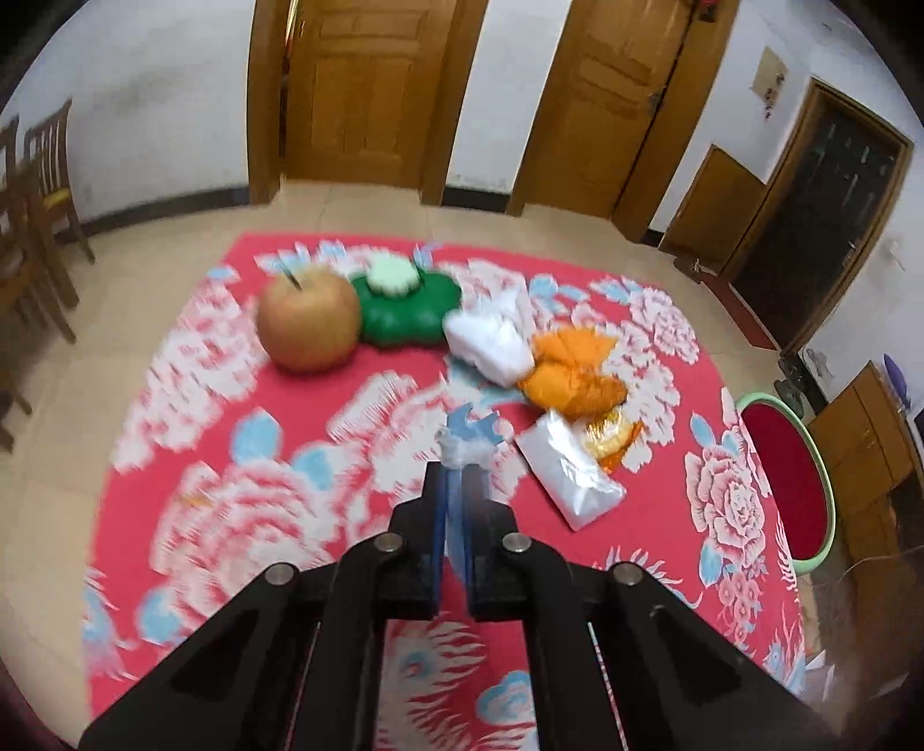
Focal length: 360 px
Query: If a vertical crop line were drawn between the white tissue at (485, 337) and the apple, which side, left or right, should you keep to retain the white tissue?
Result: right
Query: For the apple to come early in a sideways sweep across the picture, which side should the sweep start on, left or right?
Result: left
